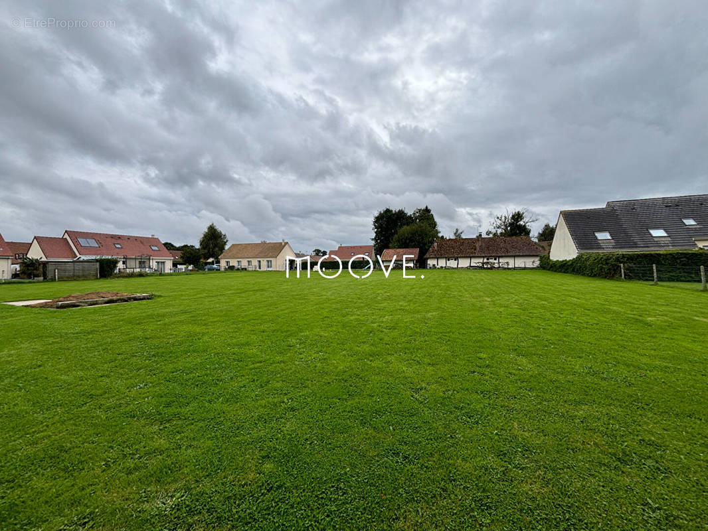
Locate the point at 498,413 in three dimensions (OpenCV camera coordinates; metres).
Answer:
(1.51, 1.55, 3.01)

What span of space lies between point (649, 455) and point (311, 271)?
36278mm

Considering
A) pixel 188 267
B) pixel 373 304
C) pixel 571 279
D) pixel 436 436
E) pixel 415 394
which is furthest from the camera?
pixel 188 267

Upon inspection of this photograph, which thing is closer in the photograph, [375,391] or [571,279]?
[375,391]

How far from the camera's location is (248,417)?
293cm

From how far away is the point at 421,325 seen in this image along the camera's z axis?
6484 mm

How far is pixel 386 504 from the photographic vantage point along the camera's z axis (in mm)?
2002

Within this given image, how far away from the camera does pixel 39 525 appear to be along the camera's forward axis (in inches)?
71.9

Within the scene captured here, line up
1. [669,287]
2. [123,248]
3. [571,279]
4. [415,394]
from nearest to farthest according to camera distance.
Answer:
[415,394]
[669,287]
[571,279]
[123,248]

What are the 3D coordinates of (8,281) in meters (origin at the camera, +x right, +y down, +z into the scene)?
(-27.45, 1.24, 22.88)

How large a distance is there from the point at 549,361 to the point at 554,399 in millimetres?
1262

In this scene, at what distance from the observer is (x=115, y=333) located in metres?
5.97

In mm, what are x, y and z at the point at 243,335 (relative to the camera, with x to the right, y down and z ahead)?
(-2204, 1397, 5742)

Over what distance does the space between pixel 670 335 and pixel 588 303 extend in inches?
139

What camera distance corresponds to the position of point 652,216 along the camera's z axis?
23.1 metres

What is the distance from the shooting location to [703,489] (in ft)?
6.79

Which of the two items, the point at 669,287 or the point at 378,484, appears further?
the point at 669,287

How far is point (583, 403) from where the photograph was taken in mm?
3193

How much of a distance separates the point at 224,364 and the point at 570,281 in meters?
18.0

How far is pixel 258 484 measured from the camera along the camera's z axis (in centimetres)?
214

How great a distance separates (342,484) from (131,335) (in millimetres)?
5706

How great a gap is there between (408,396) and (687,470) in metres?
2.27

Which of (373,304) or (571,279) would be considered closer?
(373,304)
